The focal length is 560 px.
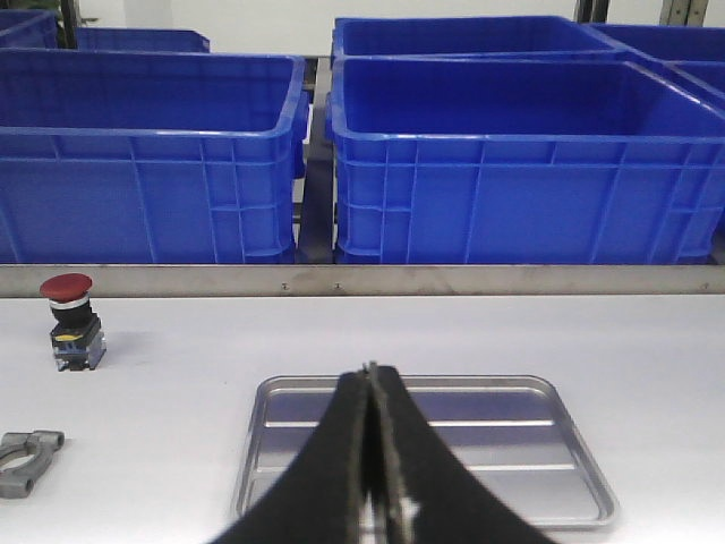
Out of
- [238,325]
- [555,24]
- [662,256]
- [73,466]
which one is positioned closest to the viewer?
[73,466]

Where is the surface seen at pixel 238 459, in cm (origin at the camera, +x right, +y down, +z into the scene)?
(-8.4, 13.9, 38.9)

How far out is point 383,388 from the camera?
0.335ft

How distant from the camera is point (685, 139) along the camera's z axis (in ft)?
1.750

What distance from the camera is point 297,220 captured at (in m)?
0.694

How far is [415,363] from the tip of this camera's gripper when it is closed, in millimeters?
386

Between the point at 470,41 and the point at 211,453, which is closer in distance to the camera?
the point at 211,453

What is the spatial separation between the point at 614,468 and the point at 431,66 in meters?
0.587

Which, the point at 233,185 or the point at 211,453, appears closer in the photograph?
the point at 211,453

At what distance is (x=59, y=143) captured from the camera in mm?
519

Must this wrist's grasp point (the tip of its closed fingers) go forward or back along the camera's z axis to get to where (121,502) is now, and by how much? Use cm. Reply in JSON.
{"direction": "forward", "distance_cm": 23.7}

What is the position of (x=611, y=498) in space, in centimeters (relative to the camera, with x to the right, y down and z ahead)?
(15.6, 14.8, 34.8)

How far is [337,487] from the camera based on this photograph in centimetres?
7.3

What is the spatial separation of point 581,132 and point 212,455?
0.714 m

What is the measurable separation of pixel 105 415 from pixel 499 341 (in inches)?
13.46

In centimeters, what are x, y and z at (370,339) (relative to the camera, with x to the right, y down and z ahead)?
(1.1, 7.6, 52.7)

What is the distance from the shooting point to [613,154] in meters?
0.540

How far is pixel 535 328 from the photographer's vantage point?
549mm

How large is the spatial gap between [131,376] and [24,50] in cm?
54.4

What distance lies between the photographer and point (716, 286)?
0.620 m

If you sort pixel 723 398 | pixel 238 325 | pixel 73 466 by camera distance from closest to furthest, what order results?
pixel 73 466
pixel 723 398
pixel 238 325

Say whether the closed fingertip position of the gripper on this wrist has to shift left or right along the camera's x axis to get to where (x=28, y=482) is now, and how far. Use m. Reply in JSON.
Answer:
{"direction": "left", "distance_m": 0.212}

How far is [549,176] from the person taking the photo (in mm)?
552

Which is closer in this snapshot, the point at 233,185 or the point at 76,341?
the point at 76,341

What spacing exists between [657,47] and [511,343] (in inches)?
34.57

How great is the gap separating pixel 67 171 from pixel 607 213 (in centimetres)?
53.5

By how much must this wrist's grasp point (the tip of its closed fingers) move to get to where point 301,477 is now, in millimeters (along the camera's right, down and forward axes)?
(-11, -2, -41)
